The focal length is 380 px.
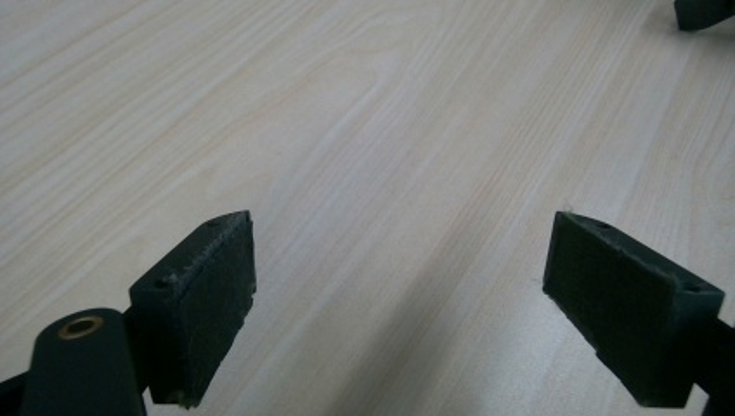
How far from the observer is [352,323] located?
0.449 feet

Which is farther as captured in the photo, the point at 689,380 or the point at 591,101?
the point at 591,101

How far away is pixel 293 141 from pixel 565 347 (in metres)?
0.136

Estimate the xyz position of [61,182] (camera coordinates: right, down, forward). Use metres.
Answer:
(-0.130, -0.011, 0.158)

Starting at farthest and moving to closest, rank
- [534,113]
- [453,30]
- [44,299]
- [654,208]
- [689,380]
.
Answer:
[453,30] > [534,113] > [654,208] > [44,299] > [689,380]

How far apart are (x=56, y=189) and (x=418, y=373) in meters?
0.164

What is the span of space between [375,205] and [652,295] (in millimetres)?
103

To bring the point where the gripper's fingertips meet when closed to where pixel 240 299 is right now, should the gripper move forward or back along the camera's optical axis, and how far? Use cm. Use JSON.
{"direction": "back", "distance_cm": 2.8}

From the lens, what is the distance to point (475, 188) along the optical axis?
0.530ft

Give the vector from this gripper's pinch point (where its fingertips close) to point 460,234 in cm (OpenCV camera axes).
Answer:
(2.8, 0.3, 3.9)

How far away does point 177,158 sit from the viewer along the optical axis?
6.45 inches

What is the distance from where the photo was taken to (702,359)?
6.5 cm

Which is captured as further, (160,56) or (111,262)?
(160,56)

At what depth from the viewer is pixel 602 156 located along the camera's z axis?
0.558ft

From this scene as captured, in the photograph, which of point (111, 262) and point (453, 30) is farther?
point (453, 30)

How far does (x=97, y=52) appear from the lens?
0.622 feet

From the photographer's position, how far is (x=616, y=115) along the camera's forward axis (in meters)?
0.181

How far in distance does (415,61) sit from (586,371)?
0.155 m

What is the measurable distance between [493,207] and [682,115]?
0.369 feet

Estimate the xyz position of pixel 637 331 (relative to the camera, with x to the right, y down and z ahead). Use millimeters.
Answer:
(50, 23, 70)

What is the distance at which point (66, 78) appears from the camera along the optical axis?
18.2 centimetres

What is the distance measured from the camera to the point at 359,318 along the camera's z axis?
0.452 ft

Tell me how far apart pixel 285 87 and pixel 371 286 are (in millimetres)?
105

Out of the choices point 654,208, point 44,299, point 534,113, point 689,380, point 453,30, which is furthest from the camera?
point 453,30

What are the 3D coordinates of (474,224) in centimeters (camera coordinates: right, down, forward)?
(4.4, 0.7, 15.4)

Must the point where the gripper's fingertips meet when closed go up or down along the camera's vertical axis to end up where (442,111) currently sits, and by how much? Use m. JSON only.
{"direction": "up", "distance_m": 0.053}

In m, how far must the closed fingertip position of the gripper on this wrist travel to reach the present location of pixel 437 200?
0.051
